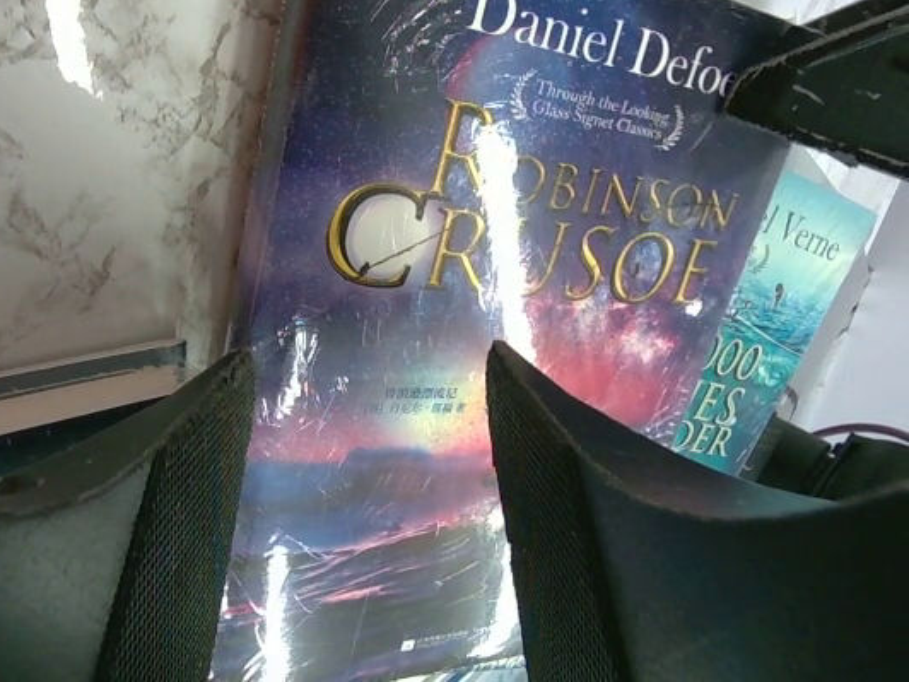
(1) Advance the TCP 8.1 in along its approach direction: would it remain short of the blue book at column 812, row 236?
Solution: no
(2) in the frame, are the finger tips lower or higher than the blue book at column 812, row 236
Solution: lower
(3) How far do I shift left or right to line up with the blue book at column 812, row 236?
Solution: right 6.4 in
